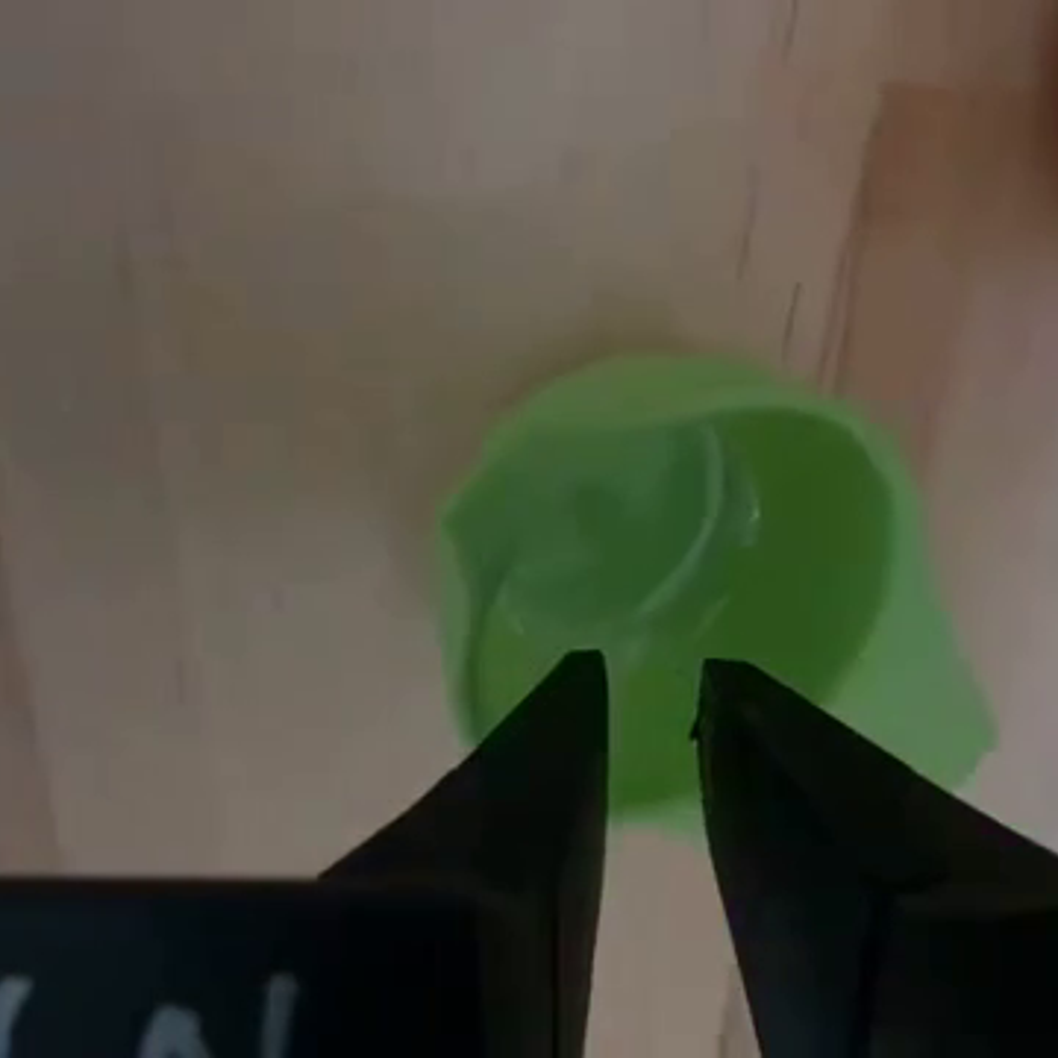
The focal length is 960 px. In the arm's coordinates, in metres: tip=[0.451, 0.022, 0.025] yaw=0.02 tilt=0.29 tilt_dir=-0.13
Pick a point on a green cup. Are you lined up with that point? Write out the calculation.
Green cup: pixel (683, 515)
Spot straight below the gripper: (598, 601)
Offset right in the image ≈ 0.012 m
Offset up in the image ≈ 0.012 m
Image right, in the arm's axes = (cos(yaw), sin(yaw)) = (cos(0.02), sin(0.02)) = (1.000, 0.020)
Image up, in the arm's axes = (-sin(yaw), cos(yaw)) = (-0.020, 1.000)
Move = offset right · image right + offset up · image up = 0.012 · (1.000, 0.020) + 0.012 · (-0.020, 1.000) = (0.012, 0.012) m
Goal = tip + move = (0.451, 0.022) + (0.012, 0.012) = (0.463, 0.034) m
Distance to move = √(0.012² + 0.012²) = 0.017 m
Lined up (within 0.02 m)? 0.017 < 0.02, so yes
